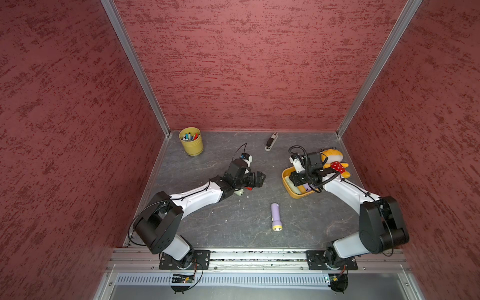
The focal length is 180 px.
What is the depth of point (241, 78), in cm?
95.9
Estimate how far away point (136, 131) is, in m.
0.934
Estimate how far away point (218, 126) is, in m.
1.241
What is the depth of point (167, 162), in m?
1.075
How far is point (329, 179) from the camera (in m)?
0.566
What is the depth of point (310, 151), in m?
1.139
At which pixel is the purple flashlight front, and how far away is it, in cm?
(277, 225), 81.7 cm
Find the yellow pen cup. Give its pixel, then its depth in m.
(191, 138), 1.065 m
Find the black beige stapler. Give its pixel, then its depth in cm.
(271, 141), 112.1 cm
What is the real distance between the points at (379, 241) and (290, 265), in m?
0.425
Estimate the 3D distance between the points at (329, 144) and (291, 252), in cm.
71.3
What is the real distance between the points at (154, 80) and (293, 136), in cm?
90.2
